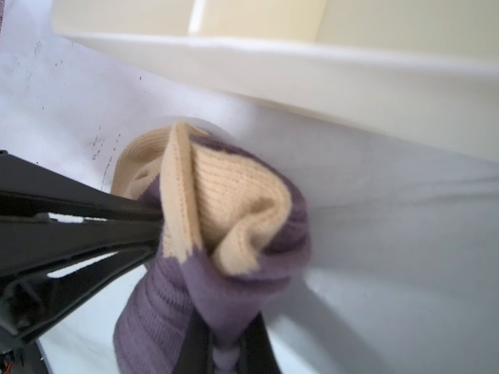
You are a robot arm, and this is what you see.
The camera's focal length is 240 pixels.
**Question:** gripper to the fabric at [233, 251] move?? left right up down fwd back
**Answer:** It's 0.3 cm to the right, 3.9 cm up and 1.4 cm back.

